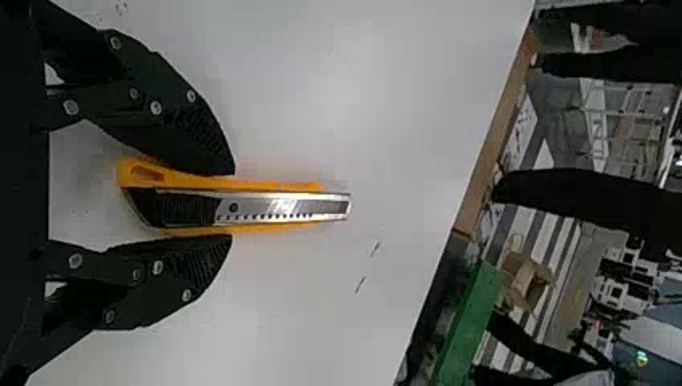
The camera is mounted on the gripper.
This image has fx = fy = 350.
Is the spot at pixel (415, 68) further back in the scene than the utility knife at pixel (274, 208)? Yep.
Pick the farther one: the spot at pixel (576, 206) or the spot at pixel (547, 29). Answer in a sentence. My answer is the spot at pixel (547, 29).
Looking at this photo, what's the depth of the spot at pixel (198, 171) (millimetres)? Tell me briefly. Looks like 177 mm.
